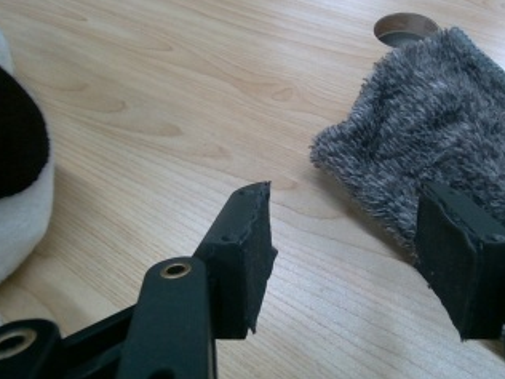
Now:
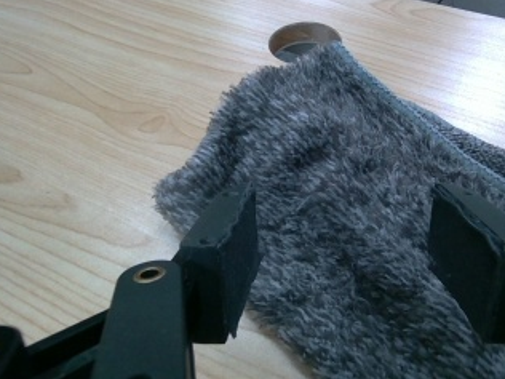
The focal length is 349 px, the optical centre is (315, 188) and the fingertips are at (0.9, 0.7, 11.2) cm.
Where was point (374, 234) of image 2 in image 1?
out of view
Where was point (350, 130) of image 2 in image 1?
[478, 99]
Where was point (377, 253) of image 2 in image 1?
out of view
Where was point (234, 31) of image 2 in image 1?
[340, 19]
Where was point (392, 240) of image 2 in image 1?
out of view
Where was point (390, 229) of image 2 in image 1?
out of view
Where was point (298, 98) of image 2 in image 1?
[433, 71]
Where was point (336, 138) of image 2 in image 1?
[468, 104]
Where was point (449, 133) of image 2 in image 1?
out of view
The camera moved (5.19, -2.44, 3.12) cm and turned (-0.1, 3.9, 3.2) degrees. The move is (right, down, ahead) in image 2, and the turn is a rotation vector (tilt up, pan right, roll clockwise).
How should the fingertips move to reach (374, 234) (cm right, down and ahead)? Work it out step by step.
Same point in image 1: out of view, so can't triangulate
Depth by eye ~ 12.7 cm
Right of the camera = (x - centre x) * depth / focal length = (374 - 315) * 12.7 / 349 = 2.1 cm
Down from the camera = (y - centre y) * depth / focal length = (234 - 188) * 12.7 / 349 = 1.7 cm
From the fingertips = (right, down, depth) - fingertips = (2.1, 1.7, 12.7) - (0.9, 0.7, 11.2) = (1.2, 1.0, 1.5) cm
Would the fingertips close on that exact spot? maybe
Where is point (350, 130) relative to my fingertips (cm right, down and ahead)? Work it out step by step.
Same point in image 1: (478, 99)
Lens distortion: small
Without the rotation = (478, 99) rotated by (0.1, -3.9, -3.2) degrees = (445, 93)
Parallax in x = 445 - 350 = 95 px
Pixels from centre = 445 - 315 = 130 px
Depth = (focal length * move right - pixels from centre * move ahead) / parallax = (349 * 5.19 - 130 * 3.12) / 95 = (1811.31 - 405.6) / 95 = 1405.71 / 95 = 14.8 cm
Right of the camera = (x - centre x) * depth / focal length = (350 - 315) * 14.8 / 349 = 1.5 cm
Down from the camera = (y - centre y) * depth / focal length = (130 - 188) * 14.8 / 349 = -2.5 cm
From the fingertips = (right, down, depth) - fingertips = (1.5, -2.5, 14.8) - (0.9, 0.7, 11.2) = (0.6, -3.2, 3.6) cm
Would the fingertips close on that exact spot? no
